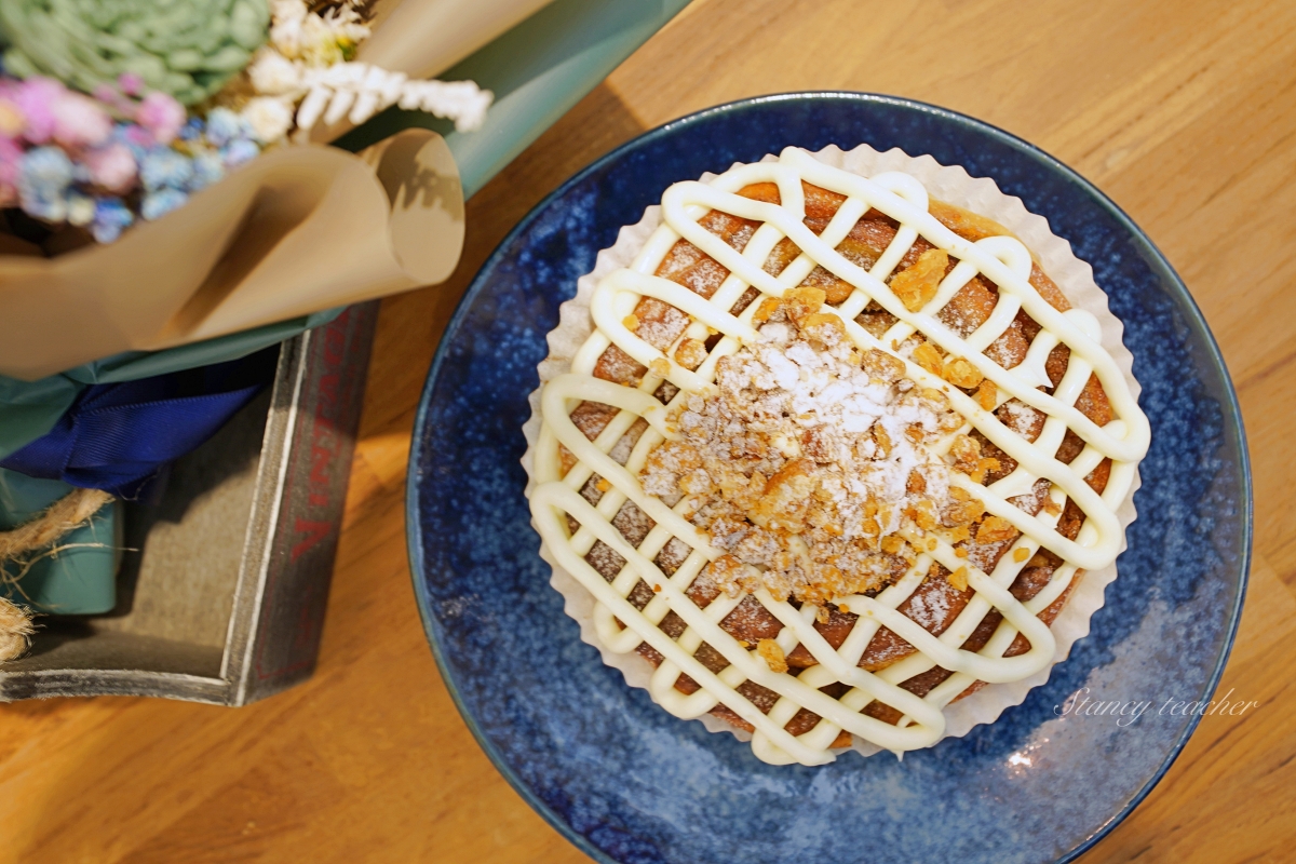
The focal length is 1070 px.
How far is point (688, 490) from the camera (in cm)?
25.3
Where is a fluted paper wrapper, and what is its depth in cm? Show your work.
Position in the image: (947, 192)
Opposite edges: (527, 493), (1119, 332)
Span in pixels = √((1119 - 527)² + (493 - 332)²) = 614 px
True span ≈ 16.2 cm
Depth = focal length × true span / span in pixels = 1070 × 16.2 / 614 = 28.2 cm
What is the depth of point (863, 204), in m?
0.260
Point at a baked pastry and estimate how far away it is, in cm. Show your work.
Position in the image: (834, 459)
Opposite edges: (532, 443), (1134, 474)
Span in pixels = √((1134 - 532)² + (474 - 443)²) = 603 px
True span ≈ 14.5 cm
Depth = focal length × true span / span in pixels = 1070 × 14.5 / 603 = 25.7 cm
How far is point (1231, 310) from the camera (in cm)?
31.0
